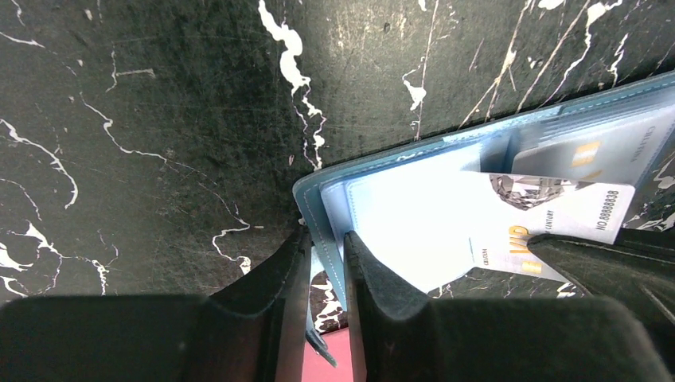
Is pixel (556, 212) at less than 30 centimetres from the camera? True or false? True.
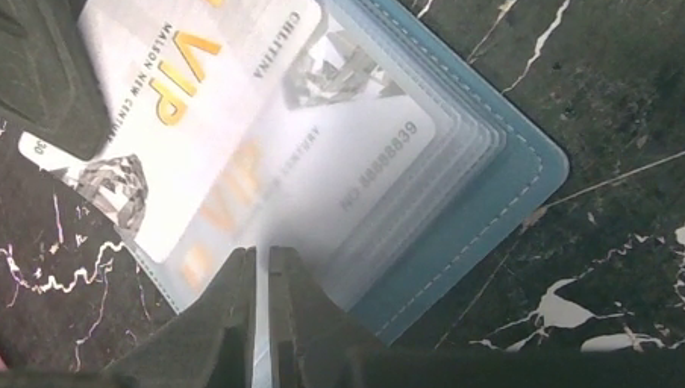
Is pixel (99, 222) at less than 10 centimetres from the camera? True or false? False.
